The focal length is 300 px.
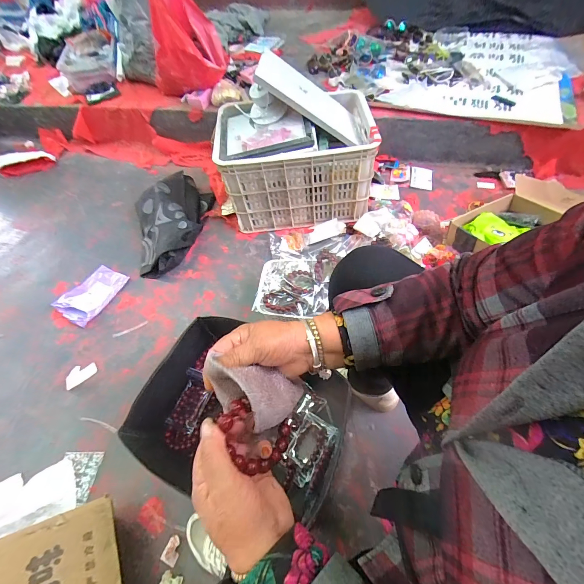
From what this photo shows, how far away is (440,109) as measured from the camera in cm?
112.7

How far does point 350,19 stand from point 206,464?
239.9cm

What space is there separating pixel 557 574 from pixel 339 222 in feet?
3.309

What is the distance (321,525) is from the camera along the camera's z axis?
63.0 centimetres

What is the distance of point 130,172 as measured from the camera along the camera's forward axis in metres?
1.442

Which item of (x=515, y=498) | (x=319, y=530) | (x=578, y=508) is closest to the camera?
(x=578, y=508)

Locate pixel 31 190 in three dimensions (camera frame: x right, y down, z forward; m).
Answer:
(-1.240, -0.488, 1.462)

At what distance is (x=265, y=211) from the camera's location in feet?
3.443

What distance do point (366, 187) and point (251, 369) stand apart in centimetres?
86.4

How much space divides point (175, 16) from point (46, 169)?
0.989 metres

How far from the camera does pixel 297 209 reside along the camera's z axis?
1056 mm

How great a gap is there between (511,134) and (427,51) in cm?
60.8

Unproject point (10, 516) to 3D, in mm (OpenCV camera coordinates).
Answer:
(-630, 504, 705)

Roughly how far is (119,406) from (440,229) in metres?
1.136

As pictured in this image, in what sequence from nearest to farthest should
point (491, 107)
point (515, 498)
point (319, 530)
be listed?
point (515, 498), point (319, 530), point (491, 107)

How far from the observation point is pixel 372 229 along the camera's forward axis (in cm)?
100.3

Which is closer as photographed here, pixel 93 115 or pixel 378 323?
pixel 378 323

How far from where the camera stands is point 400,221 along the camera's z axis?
3.348ft

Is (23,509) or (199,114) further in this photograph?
(199,114)

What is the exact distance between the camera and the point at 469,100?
44.55 inches

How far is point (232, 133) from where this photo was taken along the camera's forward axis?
95.3cm

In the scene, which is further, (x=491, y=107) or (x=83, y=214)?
(x=83, y=214)

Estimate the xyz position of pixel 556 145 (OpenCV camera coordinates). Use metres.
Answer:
(0.993, -0.552, 1.052)
